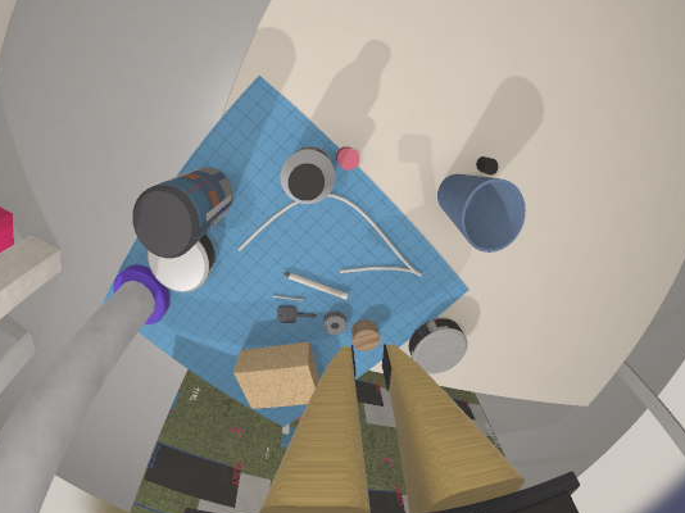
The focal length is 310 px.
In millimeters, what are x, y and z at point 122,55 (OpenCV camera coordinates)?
(-786, -736, 764)

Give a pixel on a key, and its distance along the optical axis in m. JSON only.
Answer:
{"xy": [290, 314], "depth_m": 0.411}

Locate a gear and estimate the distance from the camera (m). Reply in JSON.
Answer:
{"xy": [331, 323], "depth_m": 0.409}

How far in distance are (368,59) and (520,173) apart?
239 millimetres

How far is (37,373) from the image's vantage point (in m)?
1.328

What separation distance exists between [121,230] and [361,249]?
3.646 ft

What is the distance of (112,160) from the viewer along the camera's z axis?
0.915 m

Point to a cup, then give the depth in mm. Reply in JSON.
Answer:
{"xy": [485, 209], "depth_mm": 339}

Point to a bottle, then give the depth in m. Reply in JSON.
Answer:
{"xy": [308, 176], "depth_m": 0.245}

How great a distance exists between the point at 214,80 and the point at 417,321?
954 millimetres

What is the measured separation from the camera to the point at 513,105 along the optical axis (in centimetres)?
32.2

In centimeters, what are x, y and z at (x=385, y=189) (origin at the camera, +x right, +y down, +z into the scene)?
(5.0, -7.9, 35.8)

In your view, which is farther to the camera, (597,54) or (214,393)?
(214,393)

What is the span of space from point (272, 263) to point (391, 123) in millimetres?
221

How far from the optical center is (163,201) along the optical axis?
22.4 centimetres

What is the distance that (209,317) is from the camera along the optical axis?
1.344 ft

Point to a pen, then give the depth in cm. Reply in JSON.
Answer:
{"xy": [316, 285], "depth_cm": 39.1}

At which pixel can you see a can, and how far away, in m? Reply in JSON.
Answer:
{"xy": [181, 210], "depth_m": 0.228}

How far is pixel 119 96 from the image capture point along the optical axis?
0.826 metres

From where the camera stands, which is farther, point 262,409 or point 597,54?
point 262,409

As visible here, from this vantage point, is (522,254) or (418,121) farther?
(522,254)

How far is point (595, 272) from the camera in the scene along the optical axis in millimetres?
431

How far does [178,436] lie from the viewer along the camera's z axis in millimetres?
521
